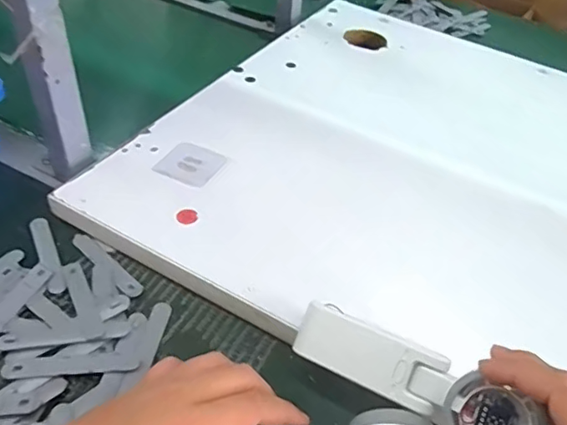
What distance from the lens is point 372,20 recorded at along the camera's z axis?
2.719 ft

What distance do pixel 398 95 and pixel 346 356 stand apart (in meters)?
0.429

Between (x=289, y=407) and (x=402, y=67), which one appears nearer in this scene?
(x=289, y=407)

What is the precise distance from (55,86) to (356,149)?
318mm

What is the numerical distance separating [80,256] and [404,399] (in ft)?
0.997

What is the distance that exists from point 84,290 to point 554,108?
0.605 meters

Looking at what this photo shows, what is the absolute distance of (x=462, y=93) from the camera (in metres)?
0.708

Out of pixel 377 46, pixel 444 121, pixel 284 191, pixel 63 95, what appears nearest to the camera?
pixel 63 95

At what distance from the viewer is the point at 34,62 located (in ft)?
1.518

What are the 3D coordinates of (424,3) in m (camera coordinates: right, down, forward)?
(0.249, -0.369, 0.945)

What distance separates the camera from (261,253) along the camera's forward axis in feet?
1.740

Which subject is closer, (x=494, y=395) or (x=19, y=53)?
(x=494, y=395)

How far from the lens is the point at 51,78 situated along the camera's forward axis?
18.71 inches

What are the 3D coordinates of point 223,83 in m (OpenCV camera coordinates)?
(-0.073, -0.158, 0.660)

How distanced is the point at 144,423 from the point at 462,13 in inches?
34.88

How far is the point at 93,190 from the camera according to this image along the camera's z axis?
1.672ft

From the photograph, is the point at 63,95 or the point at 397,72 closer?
the point at 63,95

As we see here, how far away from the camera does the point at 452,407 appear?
32.1 cm

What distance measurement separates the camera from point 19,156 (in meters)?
0.586

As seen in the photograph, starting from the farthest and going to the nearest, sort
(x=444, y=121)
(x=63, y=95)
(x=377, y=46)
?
(x=377, y=46) → (x=444, y=121) → (x=63, y=95)

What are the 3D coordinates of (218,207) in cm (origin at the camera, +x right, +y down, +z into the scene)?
(-6.3, -0.5, 52.8)

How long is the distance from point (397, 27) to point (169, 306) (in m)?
0.578

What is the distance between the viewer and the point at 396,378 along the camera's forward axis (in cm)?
35.1
